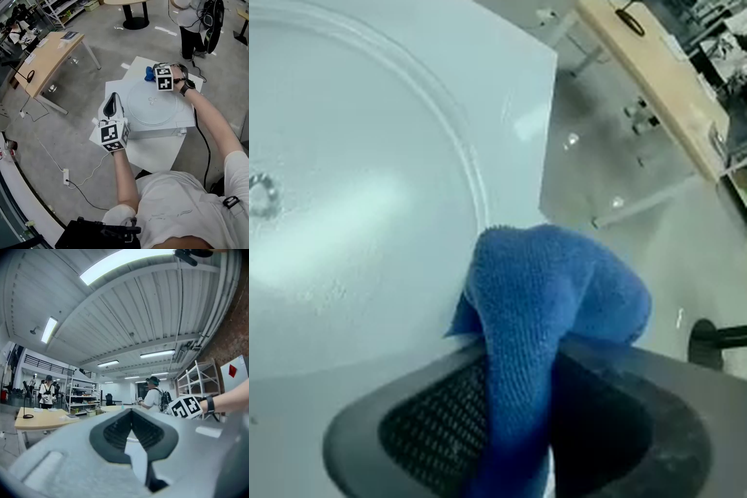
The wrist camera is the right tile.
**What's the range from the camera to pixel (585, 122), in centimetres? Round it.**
179 cm

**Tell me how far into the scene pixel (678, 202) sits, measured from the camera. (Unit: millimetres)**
2093 mm

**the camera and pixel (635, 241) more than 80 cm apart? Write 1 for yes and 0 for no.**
1

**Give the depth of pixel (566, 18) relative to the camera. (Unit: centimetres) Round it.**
95 cm

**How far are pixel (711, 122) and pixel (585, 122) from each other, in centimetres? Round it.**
91 cm

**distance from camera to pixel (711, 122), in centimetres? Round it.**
102 cm

